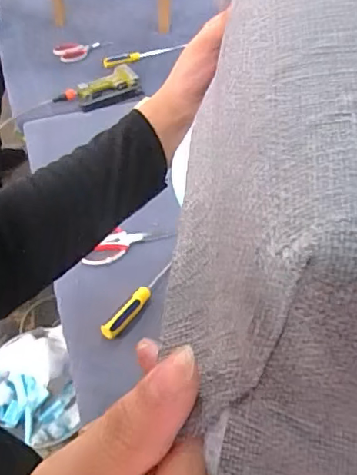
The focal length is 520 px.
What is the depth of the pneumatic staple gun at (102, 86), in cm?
144.4
